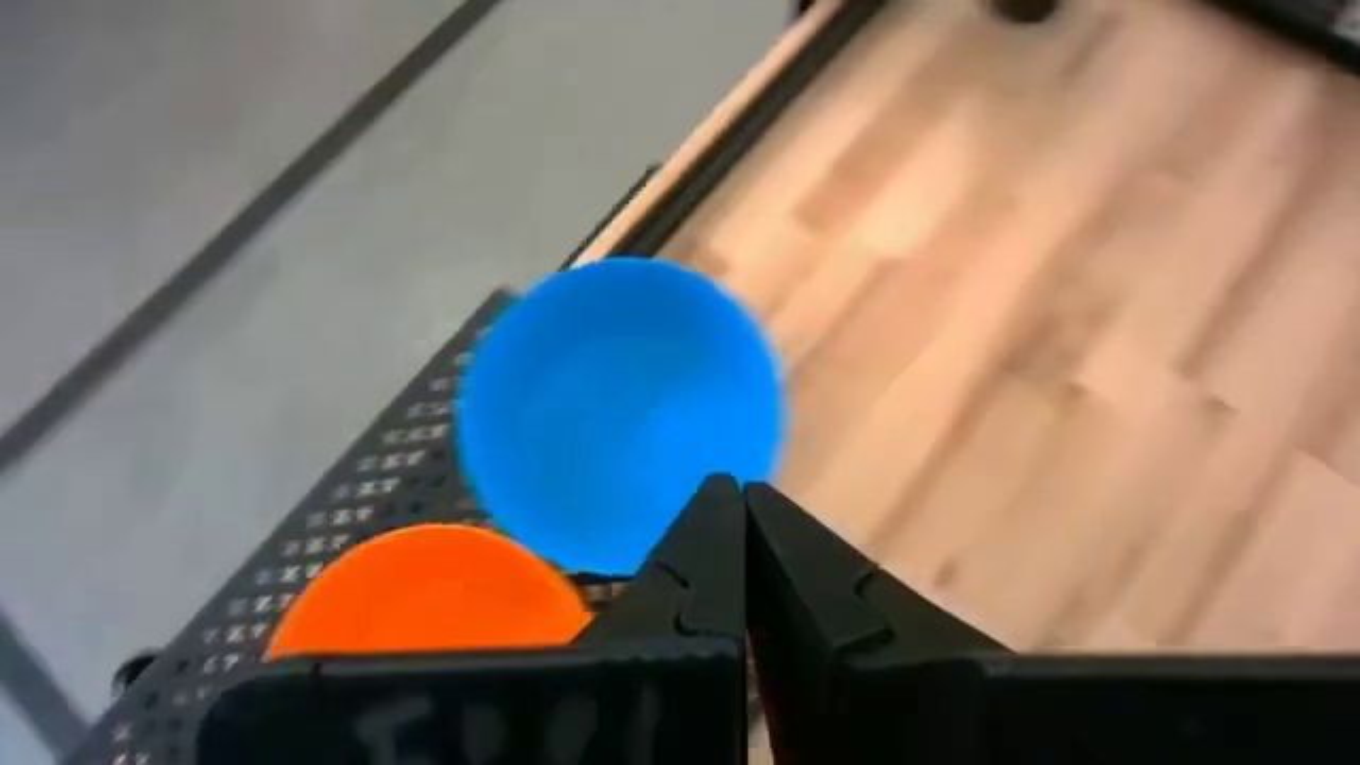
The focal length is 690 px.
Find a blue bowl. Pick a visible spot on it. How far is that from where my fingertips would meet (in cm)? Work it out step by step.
Where the fingertips would meet: at (749, 509), depth ~ 11.0 cm
Blue bowl: at (621, 396), depth ~ 30.2 cm
Forward = object depth - fingertip depth = 30.2 - 11.0 = 19.2 cm
Right of the fingertips ~ -3.8 cm
Down from the fingertips ~ -1.6 cm
Straight-line distance = sqrt(forward**2 + right**2 + down**2) = sqrt(19.2**2 + (-3.8)**2 + (-1.6)**2) = 19.6 cm
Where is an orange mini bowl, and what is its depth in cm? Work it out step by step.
Pixel: (440, 587)
Opposite edges: (299, 595), (569, 581)
Span in pixels = sqrt((569 - 299)**2 + (595 - 581)**2) = 270 px
Actual span ~ 9.6 cm
Distance = focal length * actual span / span in pixels = 690 * 9.6 / 270 = 24.5 cm
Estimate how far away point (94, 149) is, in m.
1.62
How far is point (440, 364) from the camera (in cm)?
32.5
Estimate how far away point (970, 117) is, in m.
0.50
